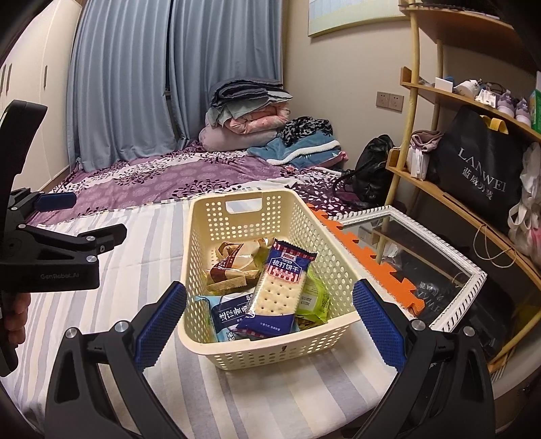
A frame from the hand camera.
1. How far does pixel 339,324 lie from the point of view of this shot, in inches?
6.4
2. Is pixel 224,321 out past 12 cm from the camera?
yep
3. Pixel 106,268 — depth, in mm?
332
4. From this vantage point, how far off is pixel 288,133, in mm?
1246
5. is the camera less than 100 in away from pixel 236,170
yep
